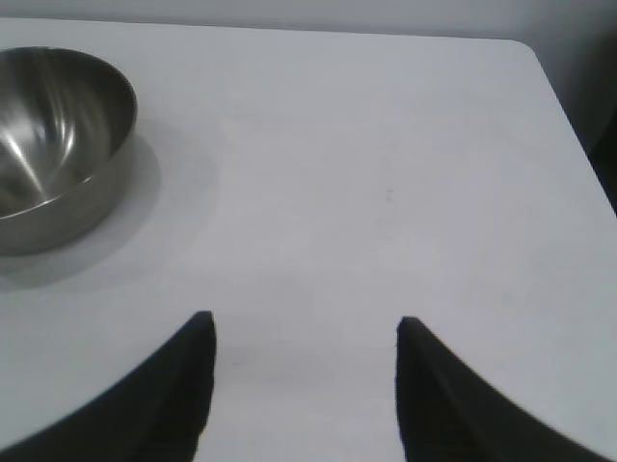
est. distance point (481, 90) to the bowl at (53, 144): 46 cm
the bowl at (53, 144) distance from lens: 48 cm
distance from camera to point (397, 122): 53 cm
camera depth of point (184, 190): 46 cm
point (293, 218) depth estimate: 44 cm
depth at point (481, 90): 57 cm
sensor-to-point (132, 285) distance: 39 cm
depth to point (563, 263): 42 cm
